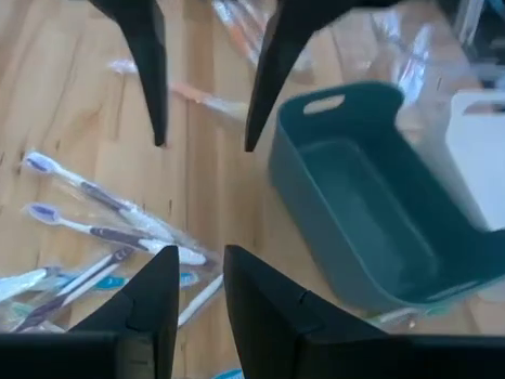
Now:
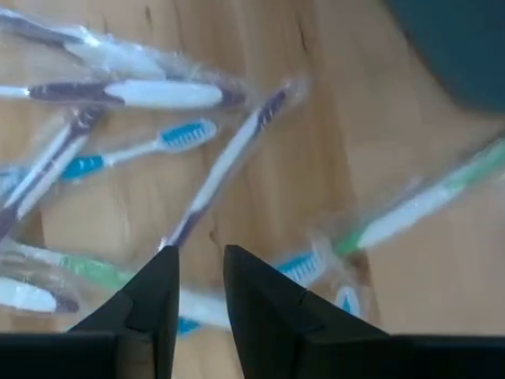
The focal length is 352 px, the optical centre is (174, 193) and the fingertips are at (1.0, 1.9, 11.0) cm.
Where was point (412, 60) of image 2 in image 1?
[315, 270]
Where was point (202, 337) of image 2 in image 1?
out of view
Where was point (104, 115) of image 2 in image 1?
[131, 255]
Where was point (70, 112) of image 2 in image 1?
[113, 248]
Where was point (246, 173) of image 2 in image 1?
[210, 311]
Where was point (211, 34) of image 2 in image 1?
[204, 225]
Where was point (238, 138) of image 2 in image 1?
[210, 287]
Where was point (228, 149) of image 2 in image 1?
[203, 292]
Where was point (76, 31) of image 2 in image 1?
[128, 204]
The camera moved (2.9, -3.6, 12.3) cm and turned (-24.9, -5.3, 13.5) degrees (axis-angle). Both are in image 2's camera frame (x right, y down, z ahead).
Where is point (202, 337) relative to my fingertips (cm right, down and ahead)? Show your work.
In image 1: out of view, so can't triangulate
Depth ~ 18.9 cm
Right of the camera = (x - centre x) * depth / focal length = (202 - 174) * 18.9 / 352 = 1.5 cm
Down from the camera = (y - centre y) * depth / focal length = (337 - 193) * 18.9 / 352 = 7.7 cm
From the fingertips = (right, down, depth) - fingertips = (1.5, 7.7, 18.9) - (1.0, 1.9, 11.0) = (0.5, 5.8, 7.9) cm
Between the fingers? no
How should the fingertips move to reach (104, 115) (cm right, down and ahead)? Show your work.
In image 1: (131, 255)
Lens distortion: small
Corrected for the turn = (131, 255) rotated by (24.9, 5.3, -13.5) degrees = (161, 105)
Disparity in x = 161 - 104 = 57 px
Pixels from centre = 161 - 174 = -13 px
Depth = (focal length * move right - pixels from centre * move ahead) / disparity = (352 * 2.9 - (-13) * 12.3) / 57 = (1020.8 - (-159.9)) / 57 = 1180.7 / 57 = 20.7 cm
Right of the camera = (x - centre x) * depth / focal length = (104 - 174) * 20.7 / 352 = -4.1 cm
Down from the camera = (y - centre y) * depth / focal length = (115 - 193) * 20.7 / 352 = -4.6 cm
From the fingertips = (right, down, depth) - fingertips = (-4.1, -4.6, 20.7) - (1.0, 1.9, 11.0) = (-5.1, -6.5, 9.7) cm
Between the fingers? no
